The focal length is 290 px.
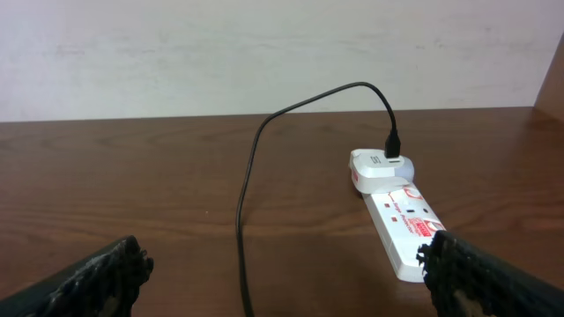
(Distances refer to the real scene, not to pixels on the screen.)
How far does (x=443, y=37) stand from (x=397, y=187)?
394 mm

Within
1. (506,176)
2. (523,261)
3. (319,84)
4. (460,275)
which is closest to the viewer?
(460,275)

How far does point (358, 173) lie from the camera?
0.341m

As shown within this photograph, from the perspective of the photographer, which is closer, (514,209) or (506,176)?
(514,209)

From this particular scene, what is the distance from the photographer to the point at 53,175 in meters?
0.446

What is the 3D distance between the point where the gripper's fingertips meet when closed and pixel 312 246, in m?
0.220

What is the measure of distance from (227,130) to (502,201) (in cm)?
44.0

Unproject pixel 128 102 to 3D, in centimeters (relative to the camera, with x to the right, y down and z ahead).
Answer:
(-31.9, -11.5, 60.0)

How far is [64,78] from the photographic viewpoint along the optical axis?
0.571m

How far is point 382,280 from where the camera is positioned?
0.266m

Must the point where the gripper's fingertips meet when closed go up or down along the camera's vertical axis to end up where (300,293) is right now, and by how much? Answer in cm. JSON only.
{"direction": "down", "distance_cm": 8.9}

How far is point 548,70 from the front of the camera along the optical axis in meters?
0.591

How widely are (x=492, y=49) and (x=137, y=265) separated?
72.0 centimetres

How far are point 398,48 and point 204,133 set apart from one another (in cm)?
41.7

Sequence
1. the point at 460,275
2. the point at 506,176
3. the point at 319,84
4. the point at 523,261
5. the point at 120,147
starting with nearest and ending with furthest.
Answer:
the point at 460,275 < the point at 523,261 < the point at 506,176 < the point at 120,147 < the point at 319,84

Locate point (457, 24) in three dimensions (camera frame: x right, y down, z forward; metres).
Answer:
(0.343, -0.255, 0.544)

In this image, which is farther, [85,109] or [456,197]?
[85,109]

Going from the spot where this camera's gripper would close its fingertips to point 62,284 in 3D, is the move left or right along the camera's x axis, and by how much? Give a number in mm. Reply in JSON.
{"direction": "left", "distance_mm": 47}

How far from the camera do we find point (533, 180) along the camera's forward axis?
38.0 centimetres

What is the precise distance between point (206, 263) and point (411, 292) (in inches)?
7.74

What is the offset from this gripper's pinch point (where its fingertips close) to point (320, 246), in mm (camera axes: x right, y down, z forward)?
(44, 61, 208)

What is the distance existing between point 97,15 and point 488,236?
68.9 cm

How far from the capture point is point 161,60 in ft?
1.836

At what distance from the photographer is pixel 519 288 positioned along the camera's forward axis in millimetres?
61

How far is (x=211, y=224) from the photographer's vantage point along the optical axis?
340 millimetres

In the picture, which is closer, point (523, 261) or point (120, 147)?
point (523, 261)

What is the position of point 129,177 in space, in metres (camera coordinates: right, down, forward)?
(-0.228, 0.031, 0.432)
